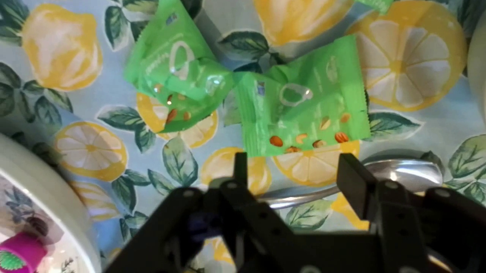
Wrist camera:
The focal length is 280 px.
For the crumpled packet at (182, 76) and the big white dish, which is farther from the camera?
The big white dish
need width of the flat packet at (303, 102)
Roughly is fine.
9 centimeters
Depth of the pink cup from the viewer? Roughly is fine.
36 centimeters
